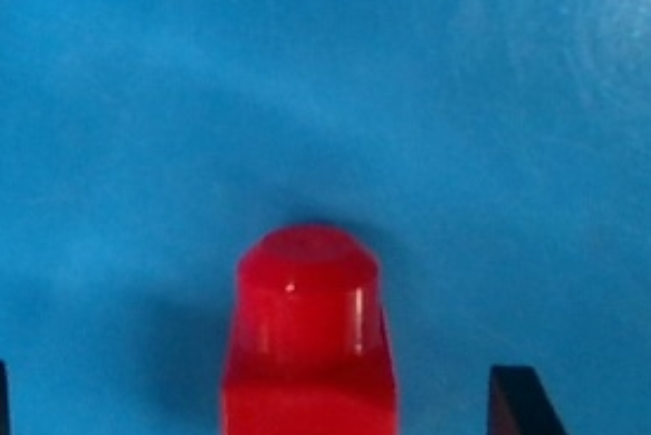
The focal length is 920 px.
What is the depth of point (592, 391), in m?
0.190
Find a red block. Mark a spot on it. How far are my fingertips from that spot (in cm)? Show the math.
Where the fingertips would meet: pixel (246, 429), depth ≈ 16.4 cm
Red block: pixel (310, 391), depth ≈ 15.2 cm
Ahead = object depth − fingertip depth = 15.2 − 16.4 = -1.2 cm
Right of the fingertips ≈ 1.1 cm
Down from the fingertips ≈ -1.1 cm
Distance = √(ahead² + right² + down²) = √((-1.2)² + 1.1² + (-1.1)²) = 2.0 cm
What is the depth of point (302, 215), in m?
0.180
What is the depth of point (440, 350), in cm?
18.7
